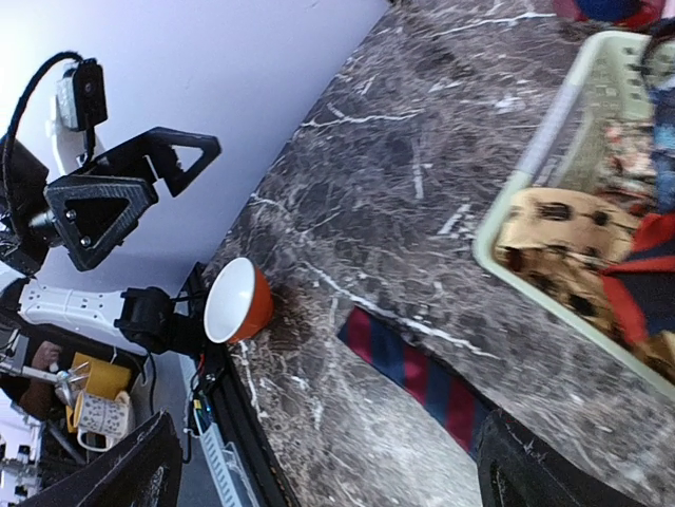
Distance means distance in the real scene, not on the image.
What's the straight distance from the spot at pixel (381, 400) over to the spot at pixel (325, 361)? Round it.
9 cm.
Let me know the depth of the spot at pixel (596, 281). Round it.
16 cm.
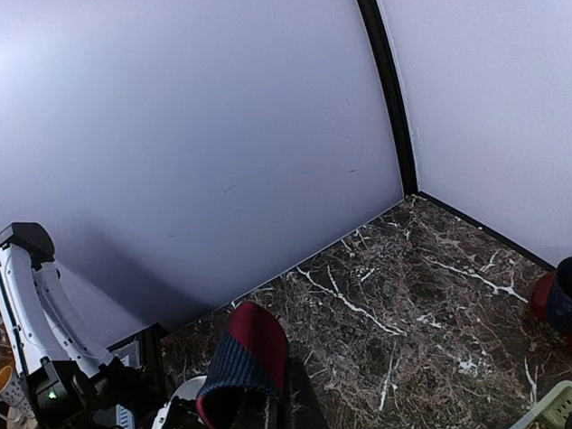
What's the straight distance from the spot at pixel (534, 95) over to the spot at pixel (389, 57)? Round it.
34 cm.
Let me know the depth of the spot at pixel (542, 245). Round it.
44 cm.
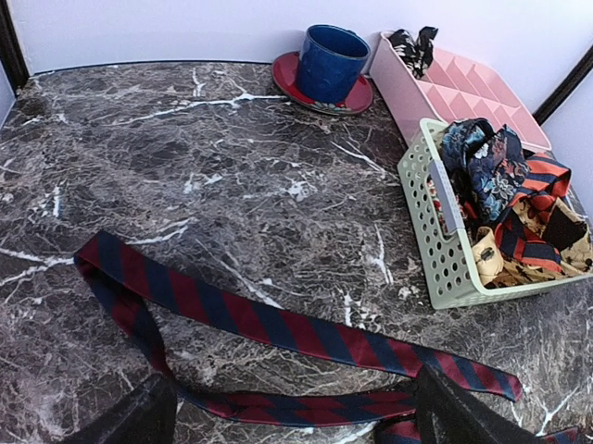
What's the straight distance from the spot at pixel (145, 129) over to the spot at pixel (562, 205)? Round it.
49 cm.
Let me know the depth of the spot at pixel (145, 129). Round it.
34 cm.
